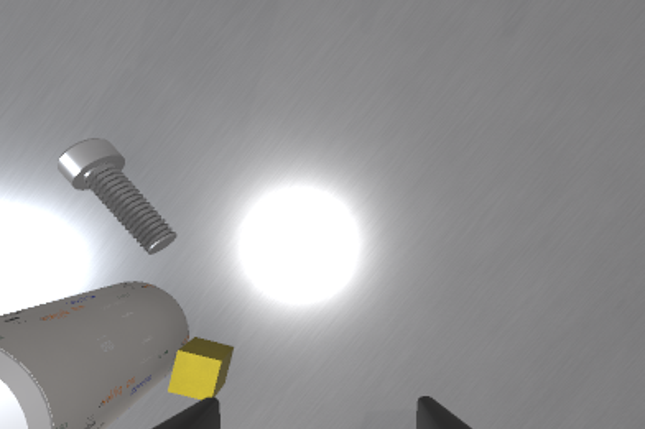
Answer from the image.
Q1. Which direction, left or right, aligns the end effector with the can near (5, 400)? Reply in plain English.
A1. My answer: left.

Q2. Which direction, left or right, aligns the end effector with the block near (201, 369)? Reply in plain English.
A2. My answer: left.

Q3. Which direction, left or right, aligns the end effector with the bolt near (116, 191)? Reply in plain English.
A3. My answer: left.

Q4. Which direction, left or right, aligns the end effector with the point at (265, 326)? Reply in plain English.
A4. My answer: left.

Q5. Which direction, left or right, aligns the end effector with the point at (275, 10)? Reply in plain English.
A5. My answer: left.

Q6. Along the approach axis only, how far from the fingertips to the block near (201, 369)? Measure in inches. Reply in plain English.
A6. Around 3.2 inches forward.

